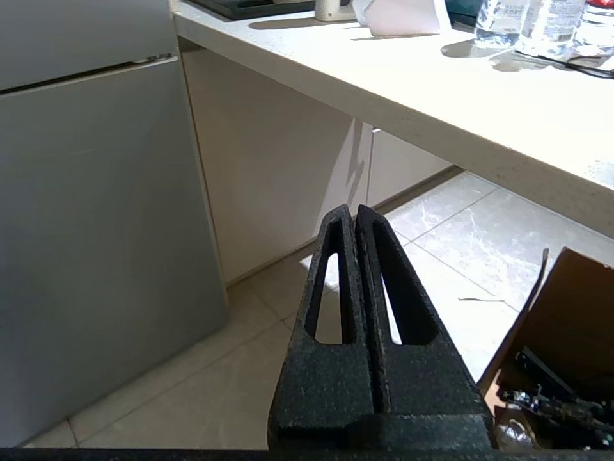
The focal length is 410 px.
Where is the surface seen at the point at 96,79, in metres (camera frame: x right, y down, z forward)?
(-0.350, -0.251, 0.699)

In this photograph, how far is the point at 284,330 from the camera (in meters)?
1.224

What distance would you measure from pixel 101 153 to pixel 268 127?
0.425m

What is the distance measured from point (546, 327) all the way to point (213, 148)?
921 mm

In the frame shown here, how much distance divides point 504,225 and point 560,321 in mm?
694

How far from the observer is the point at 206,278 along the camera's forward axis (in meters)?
1.091

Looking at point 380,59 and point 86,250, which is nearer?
point 380,59

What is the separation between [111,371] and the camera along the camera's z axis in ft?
3.457

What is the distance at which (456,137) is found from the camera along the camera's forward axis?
0.410m

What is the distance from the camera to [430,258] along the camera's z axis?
1467 millimetres

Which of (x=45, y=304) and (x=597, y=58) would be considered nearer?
(x=597, y=58)

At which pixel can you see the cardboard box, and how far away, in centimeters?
[598, 320], 92.0 centimeters

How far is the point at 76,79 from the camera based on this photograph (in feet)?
2.245

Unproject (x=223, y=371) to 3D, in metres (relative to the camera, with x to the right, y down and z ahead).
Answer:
(-0.227, 0.383, 1.137)

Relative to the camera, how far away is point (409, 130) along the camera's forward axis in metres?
0.453

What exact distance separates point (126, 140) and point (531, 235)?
1430mm

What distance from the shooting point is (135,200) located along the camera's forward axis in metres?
0.854

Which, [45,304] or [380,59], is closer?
[380,59]

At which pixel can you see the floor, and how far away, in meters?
(470, 237), 1.549 meters
